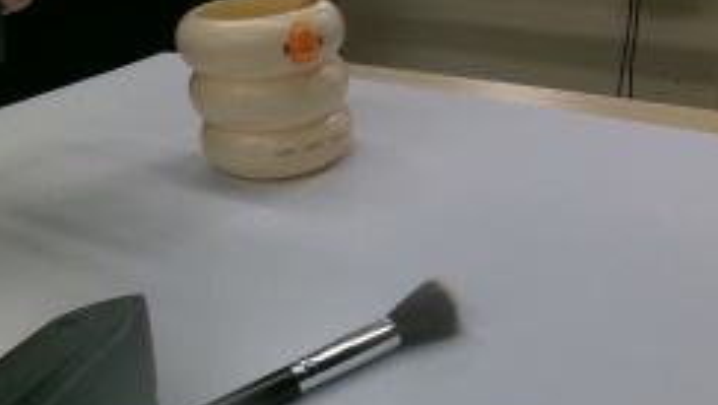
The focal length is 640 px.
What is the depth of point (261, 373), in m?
0.259
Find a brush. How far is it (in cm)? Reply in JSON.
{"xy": [424, 320], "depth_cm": 26.4}
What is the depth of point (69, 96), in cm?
60.3
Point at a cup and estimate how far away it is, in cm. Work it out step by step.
Location: (258, 42)
Edge pixels: (190, 94), (346, 77)
Span in pixels = sqrt((346 - 190)^2 + (94 - 77)^2) = 157 px
True span: about 9.6 cm
Depth = focal length * true span / span in pixels = 640 * 9.6 / 157 = 39.1 cm
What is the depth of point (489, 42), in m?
1.628
